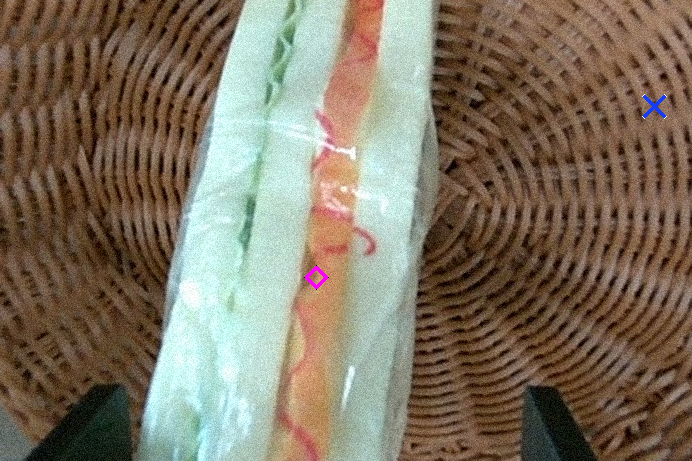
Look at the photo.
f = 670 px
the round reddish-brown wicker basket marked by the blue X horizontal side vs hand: right
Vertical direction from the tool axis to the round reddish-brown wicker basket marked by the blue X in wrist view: up
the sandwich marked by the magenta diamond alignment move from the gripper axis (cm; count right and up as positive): (+0, +4)
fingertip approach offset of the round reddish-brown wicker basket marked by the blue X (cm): 5
